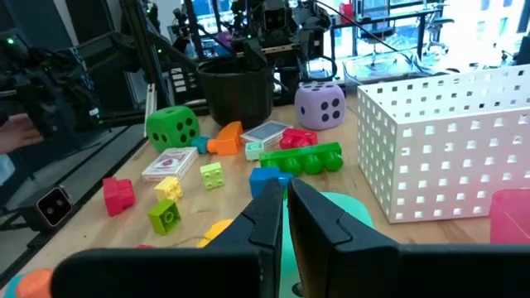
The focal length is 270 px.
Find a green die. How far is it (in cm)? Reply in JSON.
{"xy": [172, 126], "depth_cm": 52.6}
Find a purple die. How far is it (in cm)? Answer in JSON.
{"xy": [320, 105], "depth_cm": 53.2}
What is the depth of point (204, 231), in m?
0.34
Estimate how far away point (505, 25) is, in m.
3.37
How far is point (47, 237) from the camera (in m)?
0.36
